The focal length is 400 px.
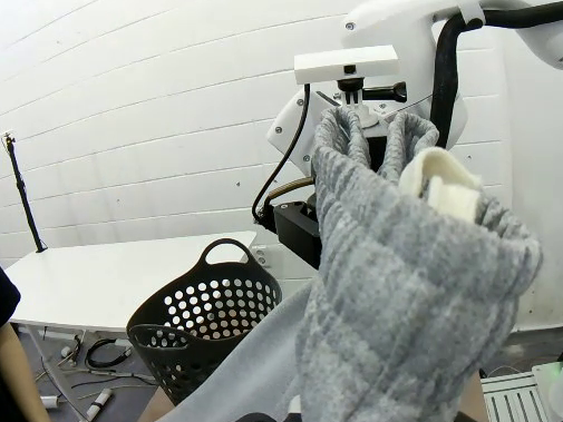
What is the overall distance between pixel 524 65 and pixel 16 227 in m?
2.88

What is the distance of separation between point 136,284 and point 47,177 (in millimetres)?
1310

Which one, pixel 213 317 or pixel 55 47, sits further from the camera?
pixel 55 47

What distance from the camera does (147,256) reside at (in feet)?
4.36

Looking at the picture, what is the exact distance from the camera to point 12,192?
210.4 centimetres

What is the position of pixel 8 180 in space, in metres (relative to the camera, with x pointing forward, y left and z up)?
(2.086, 1.677, 0.205)

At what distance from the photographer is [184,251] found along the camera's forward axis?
4.312 ft

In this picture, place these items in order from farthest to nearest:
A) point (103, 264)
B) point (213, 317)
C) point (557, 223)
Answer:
1. point (557, 223)
2. point (103, 264)
3. point (213, 317)

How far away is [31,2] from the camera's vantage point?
167.1cm

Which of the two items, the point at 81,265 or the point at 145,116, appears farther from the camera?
the point at 145,116

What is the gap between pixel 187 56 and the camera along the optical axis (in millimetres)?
1658

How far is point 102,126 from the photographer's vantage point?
1.85m

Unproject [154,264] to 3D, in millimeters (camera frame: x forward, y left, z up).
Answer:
(1253, 411, -170)

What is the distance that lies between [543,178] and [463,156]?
0.39 metres

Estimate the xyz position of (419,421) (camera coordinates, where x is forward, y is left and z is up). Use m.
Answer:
(0.070, -0.028, -0.042)

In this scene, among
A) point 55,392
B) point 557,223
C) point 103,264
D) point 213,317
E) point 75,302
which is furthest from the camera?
point 55,392

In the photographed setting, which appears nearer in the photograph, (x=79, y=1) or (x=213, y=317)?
(x=213, y=317)

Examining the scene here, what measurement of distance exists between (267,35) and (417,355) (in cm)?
169.2

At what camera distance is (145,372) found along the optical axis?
1953 millimetres

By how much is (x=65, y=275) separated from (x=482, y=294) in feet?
4.83

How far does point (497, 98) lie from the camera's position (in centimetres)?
145.7

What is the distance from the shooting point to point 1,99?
6.278 ft

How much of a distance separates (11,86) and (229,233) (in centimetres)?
154.1
